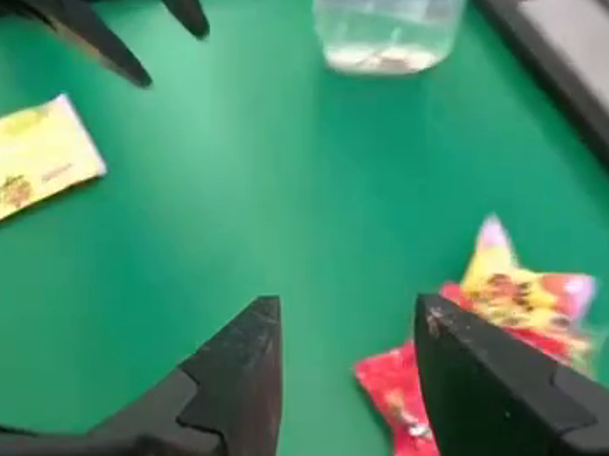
Question: What's the camera's distance to pixel (309, 136)?
Answer: 38.1 centimeters

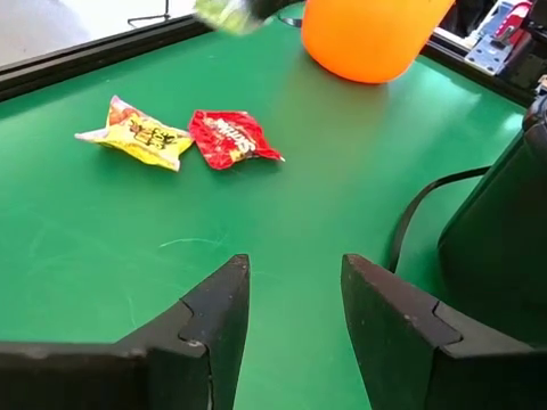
Question: What's the camera's distance to pixel (150, 190)?
Answer: 27.1 centimeters

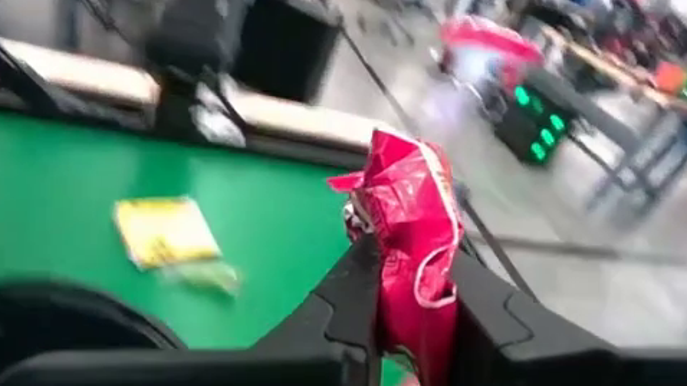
Question: What's the camera's distance to pixel (372, 0)?
Answer: 523.1 centimeters

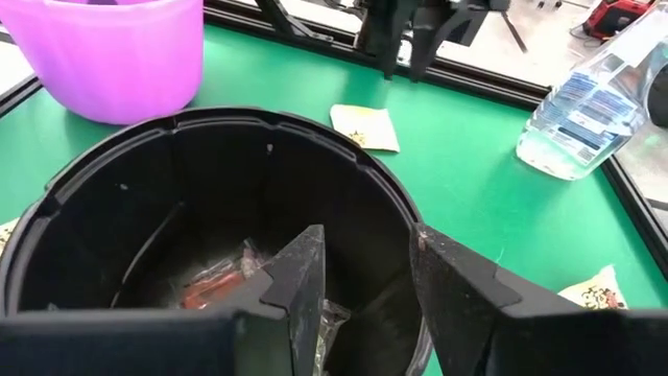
Question: What's the camera's distance to pixel (290, 163)?
Answer: 21.4 centimeters

